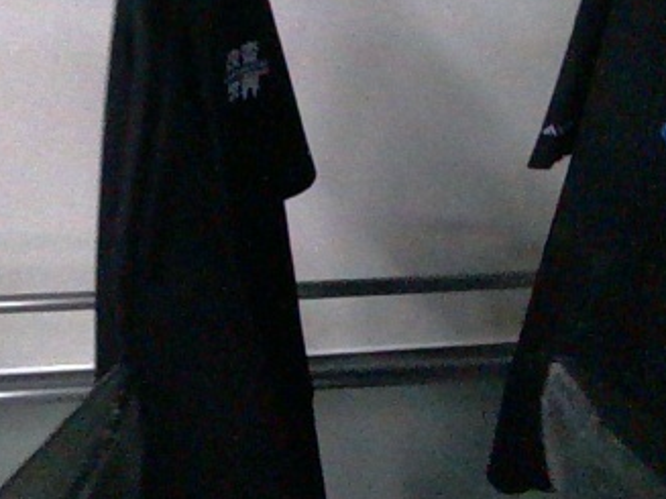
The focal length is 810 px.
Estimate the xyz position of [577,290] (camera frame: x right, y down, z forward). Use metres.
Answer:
(0.256, 0.042, 0.888)

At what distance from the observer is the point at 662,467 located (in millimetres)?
81

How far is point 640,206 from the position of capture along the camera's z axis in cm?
79.8

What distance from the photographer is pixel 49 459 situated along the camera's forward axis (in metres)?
0.08

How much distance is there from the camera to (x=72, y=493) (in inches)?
3.01

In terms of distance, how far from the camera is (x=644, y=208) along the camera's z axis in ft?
2.61

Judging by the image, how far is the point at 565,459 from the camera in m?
0.10

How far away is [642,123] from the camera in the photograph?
760 millimetres

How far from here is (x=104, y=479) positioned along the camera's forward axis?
82 mm

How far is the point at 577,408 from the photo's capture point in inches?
3.72

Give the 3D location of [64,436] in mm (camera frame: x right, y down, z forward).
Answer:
(-28, 19, 83)

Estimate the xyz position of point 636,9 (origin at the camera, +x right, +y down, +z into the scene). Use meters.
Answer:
(0.261, -0.208, 0.711)
